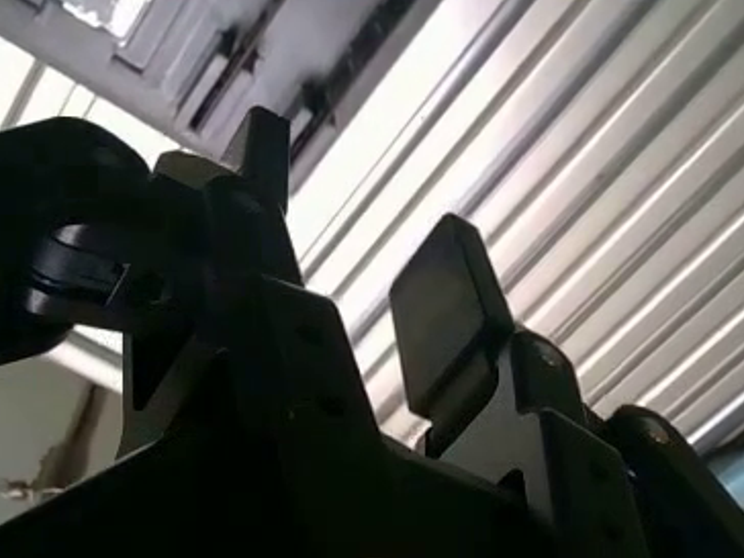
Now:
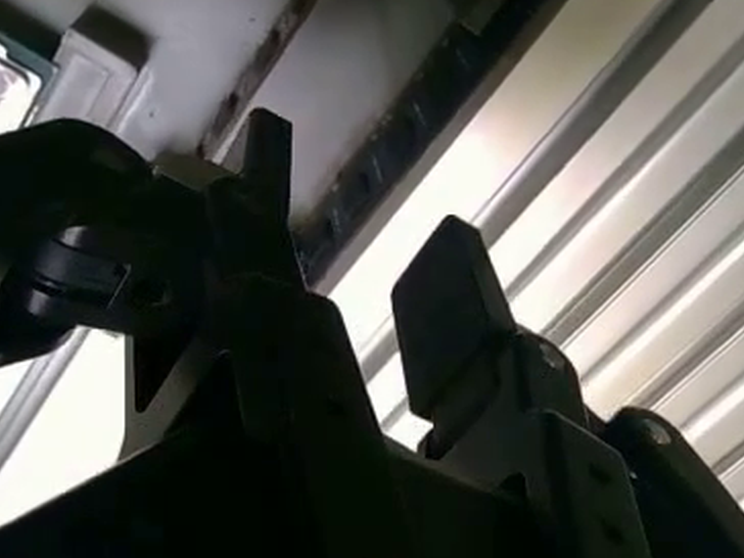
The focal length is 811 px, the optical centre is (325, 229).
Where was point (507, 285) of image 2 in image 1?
[466, 128]
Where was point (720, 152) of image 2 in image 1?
[608, 30]
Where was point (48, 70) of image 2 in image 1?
out of view
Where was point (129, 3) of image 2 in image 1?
out of view
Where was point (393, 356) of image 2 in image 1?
[387, 184]
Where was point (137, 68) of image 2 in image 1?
out of view
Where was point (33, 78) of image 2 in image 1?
out of view
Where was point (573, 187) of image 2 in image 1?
[510, 54]
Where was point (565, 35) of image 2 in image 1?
out of view
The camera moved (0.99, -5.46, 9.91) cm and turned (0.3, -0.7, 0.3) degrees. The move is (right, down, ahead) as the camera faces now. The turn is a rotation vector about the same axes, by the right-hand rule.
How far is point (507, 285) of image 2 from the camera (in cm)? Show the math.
Same point in image 1: (466, 128)
Lens distortion: small
Corrected for the turn = (466, 128) rotated by (-0.3, 0.7, -0.3) degrees = (476, 131)
Disparity in y = 131 − 285 = -154 px
Pixels from centre = 131 − 229 = -98 px
Depth = (focal length × move down − pixels from centre × move ahead) ÷ disparity = (811 × (-5.46) − (-98) × 9.91) ÷ (-154) = (-4428.06 − (-971.18)) ÷ (-154) = -3456.88 ÷ (-154) = 22.4 cm
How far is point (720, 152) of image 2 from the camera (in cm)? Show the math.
Same point in image 1: (608, 30)
Lens distortion: small
Corrected for the turn = (608, 30) rotated by (-0.3, 0.7, -0.3) degrees = (618, 32)
Disparity in y = 32 − 152 = -120 px
Pixels from centre = 32 − 229 = -197 px
Depth = (focal length × move down − pixels from centre × move ahead) ÷ disparity = (811 × (-5.46) − (-197) × 9.91) ÷ (-120) = (-4428.06 − (-1952.27)) ÷ (-120) = -2475.79 ÷ (-120) = 20.6 cm
